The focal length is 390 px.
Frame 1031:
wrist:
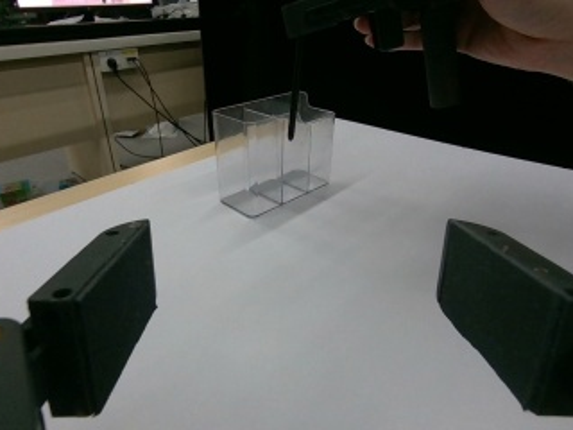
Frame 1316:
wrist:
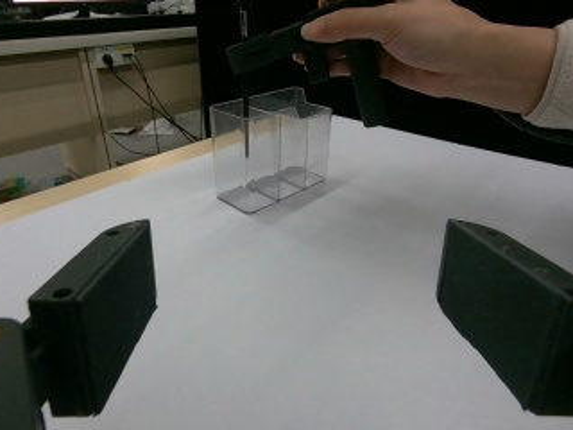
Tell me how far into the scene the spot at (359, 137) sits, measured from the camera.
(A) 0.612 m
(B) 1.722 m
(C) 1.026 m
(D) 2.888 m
(A) 0.612 m
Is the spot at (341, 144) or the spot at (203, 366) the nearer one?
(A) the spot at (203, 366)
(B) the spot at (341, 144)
(A) the spot at (203, 366)
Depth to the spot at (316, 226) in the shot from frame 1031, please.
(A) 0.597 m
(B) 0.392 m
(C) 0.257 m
(B) 0.392 m
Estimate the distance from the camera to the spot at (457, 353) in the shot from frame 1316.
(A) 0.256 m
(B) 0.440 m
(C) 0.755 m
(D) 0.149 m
(A) 0.256 m
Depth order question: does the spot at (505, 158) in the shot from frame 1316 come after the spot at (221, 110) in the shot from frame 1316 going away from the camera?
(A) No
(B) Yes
(B) Yes
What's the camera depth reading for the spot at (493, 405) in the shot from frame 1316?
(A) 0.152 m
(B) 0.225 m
(B) 0.225 m
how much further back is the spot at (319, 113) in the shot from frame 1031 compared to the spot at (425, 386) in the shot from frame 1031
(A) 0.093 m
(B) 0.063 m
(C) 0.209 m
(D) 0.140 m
(C) 0.209 m
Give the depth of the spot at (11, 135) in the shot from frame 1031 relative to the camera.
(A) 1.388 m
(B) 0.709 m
(A) 1.388 m
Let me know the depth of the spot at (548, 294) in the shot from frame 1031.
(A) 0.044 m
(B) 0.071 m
(B) 0.071 m
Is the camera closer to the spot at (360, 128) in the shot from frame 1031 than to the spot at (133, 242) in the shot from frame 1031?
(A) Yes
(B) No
(B) No
